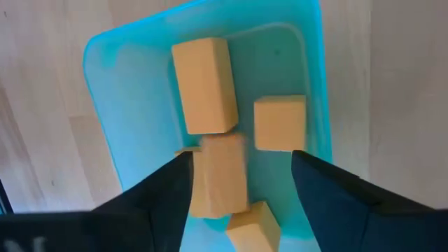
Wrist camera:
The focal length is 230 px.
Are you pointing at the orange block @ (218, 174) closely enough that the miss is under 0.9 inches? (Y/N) N
